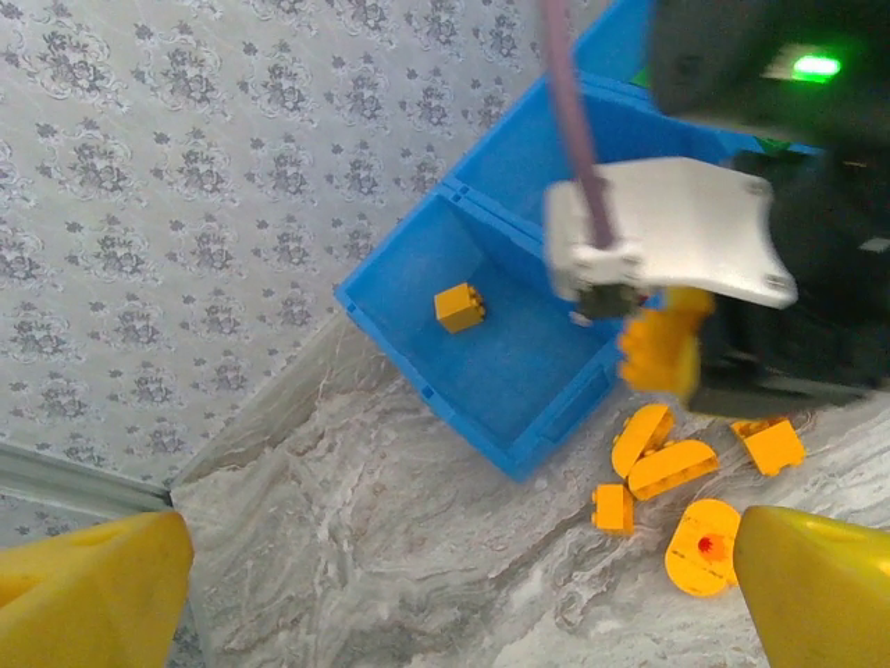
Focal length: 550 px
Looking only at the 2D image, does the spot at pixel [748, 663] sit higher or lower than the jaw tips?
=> lower
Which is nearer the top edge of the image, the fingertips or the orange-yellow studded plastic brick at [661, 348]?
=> the orange-yellow studded plastic brick at [661, 348]
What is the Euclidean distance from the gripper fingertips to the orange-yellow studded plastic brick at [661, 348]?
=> 17.5 cm
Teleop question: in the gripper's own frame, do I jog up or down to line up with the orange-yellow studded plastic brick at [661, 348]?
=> down
